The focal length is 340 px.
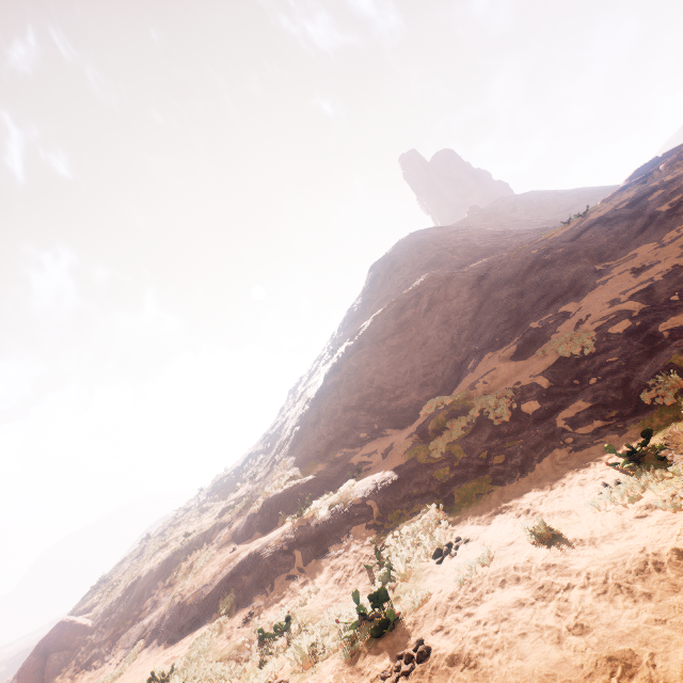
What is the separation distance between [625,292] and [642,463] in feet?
20.0

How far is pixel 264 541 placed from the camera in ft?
41.5

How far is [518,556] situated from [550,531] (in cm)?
63

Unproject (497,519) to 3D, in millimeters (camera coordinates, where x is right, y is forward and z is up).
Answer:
(3181, 6949, -3616)

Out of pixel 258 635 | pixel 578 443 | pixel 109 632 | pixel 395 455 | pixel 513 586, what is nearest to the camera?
pixel 513 586

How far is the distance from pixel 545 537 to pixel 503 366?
7813 mm

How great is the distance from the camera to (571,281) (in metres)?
13.2

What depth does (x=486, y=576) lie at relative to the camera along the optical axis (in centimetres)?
539

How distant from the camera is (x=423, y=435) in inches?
472

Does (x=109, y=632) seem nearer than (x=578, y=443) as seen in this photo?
No

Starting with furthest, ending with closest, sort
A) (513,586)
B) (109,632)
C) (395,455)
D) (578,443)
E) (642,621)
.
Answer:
(109,632)
(395,455)
(578,443)
(513,586)
(642,621)

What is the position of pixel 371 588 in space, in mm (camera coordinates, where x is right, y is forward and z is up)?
(647, 7262, -5253)

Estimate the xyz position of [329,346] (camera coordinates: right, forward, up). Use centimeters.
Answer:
(-138, 3844, -54)

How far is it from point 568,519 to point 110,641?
23.6 meters

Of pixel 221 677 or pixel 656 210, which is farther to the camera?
pixel 656 210

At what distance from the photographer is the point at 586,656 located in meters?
3.13

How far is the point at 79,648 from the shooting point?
66.1 feet

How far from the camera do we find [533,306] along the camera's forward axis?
14.2 meters

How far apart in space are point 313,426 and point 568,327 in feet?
45.2

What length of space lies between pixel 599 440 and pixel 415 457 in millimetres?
5144

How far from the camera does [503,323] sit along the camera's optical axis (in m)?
15.1

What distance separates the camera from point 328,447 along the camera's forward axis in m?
17.2
